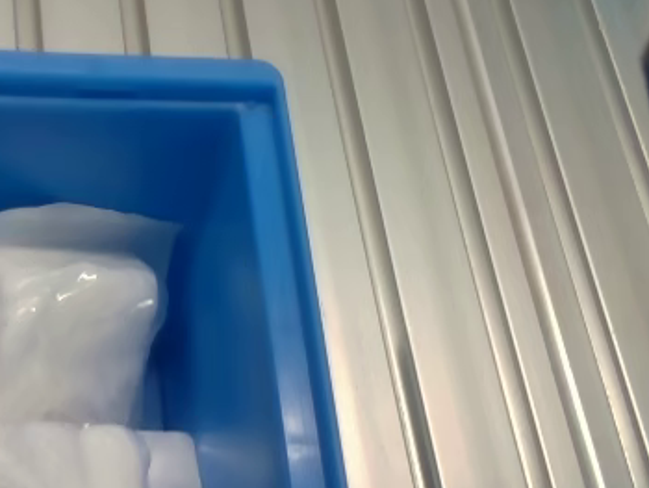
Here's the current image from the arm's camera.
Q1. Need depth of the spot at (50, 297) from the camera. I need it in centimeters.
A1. Roughly 28.8 cm from the viewpoint.

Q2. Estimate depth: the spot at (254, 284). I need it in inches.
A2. Around 10.2 in.

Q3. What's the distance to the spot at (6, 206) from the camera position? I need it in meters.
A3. The depth is 0.295 m.

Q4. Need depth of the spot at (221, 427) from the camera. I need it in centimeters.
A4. About 28.7 cm from the camera.

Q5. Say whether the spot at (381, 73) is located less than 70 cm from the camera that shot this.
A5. yes

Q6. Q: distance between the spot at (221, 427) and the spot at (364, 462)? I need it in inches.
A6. Estimated: 3.8 in.

